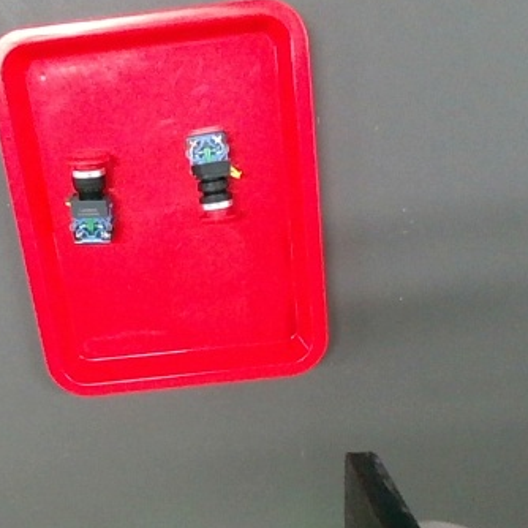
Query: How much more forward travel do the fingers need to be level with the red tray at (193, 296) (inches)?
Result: Approx. 16.6 inches
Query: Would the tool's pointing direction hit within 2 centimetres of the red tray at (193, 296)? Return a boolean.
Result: True
